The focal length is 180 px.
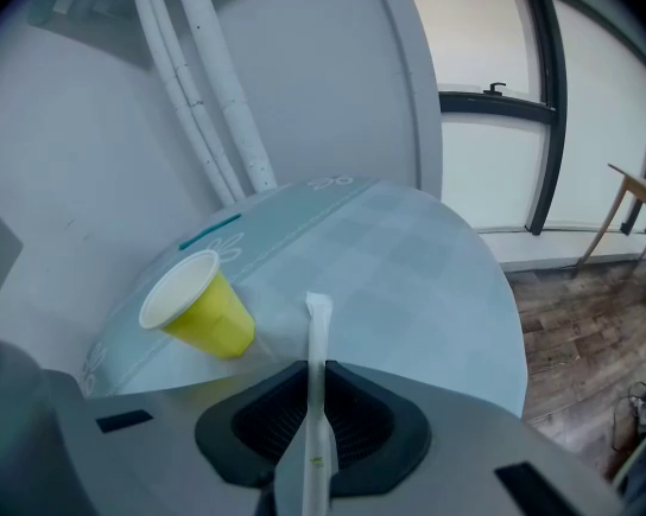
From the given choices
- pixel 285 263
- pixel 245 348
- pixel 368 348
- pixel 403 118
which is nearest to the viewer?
pixel 368 348

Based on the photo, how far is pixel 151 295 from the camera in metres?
0.107

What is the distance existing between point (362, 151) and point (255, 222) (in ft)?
1.758

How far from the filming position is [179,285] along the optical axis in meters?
0.123

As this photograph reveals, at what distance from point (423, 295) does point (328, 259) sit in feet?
0.355

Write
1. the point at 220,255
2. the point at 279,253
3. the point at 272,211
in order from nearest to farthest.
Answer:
the point at 279,253
the point at 220,255
the point at 272,211

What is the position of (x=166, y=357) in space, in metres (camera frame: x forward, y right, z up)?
(0.146, -0.179, -0.111)

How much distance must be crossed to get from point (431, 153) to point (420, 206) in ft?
1.845

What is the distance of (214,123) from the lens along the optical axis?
48.3cm

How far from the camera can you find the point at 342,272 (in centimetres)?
18.3

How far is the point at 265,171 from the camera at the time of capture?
56.4cm

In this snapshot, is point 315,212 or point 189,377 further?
point 315,212

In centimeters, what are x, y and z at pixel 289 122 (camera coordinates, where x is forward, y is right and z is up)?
(59.6, -12.2, 51.4)

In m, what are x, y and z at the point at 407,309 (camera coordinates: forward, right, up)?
(0.132, 0.068, -0.039)

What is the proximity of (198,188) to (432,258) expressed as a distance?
1006mm

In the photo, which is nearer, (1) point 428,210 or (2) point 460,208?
(1) point 428,210

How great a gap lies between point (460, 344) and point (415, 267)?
0.268 feet

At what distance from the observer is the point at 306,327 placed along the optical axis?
14.2 centimetres

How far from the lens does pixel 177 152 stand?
65.6 cm

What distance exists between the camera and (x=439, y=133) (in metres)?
0.547

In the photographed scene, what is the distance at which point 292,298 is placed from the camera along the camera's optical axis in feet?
0.566

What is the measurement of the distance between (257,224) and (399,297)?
1.014 ft

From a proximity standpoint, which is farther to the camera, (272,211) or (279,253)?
(272,211)
